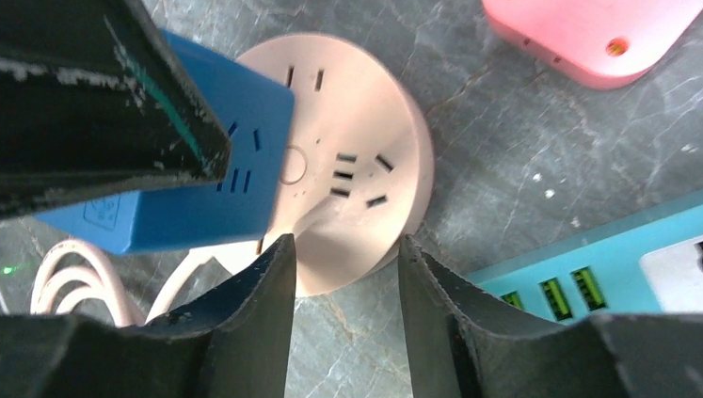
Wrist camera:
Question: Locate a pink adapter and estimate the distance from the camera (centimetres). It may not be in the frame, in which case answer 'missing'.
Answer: (596, 7), 13 centimeters

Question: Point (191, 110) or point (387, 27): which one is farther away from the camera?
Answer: Point (387, 27).

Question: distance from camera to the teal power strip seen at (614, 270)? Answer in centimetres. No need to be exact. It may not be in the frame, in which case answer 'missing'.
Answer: About 12 centimeters.

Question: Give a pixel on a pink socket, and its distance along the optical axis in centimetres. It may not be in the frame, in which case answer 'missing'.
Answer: (342, 176), 15 centimeters

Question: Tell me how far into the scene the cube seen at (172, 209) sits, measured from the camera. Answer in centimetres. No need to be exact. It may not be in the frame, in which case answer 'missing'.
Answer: About 11 centimeters.

